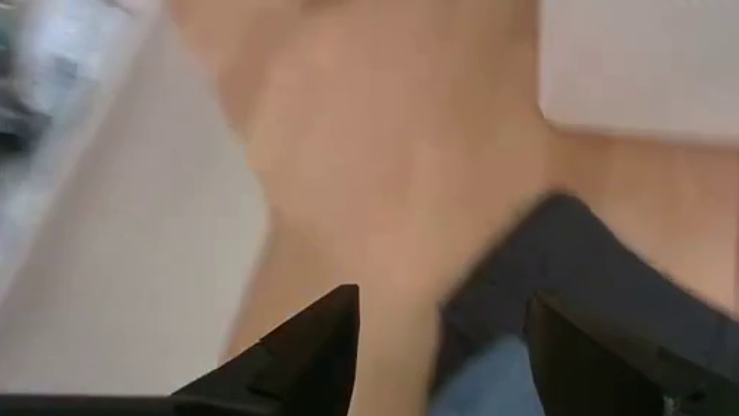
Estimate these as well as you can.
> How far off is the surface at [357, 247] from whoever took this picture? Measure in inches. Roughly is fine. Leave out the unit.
14
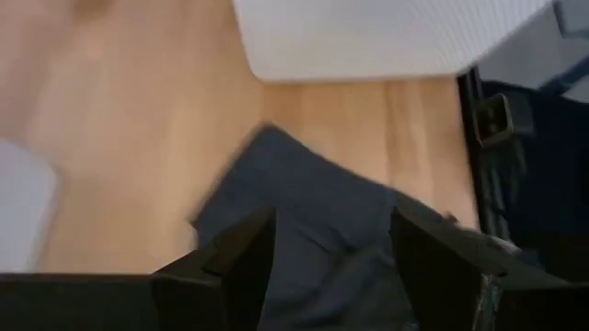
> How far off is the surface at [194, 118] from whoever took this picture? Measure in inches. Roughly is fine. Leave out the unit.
13
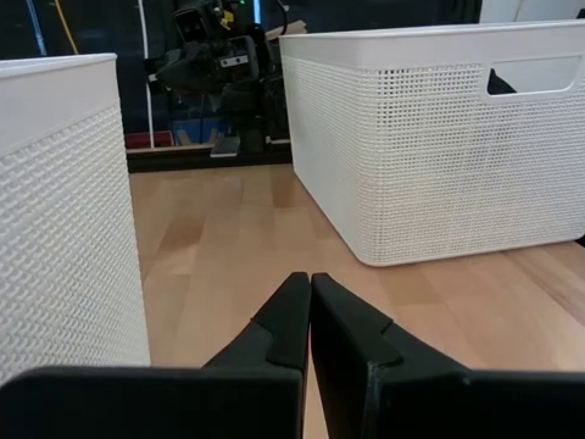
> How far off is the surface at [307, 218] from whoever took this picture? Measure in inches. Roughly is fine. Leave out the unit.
21
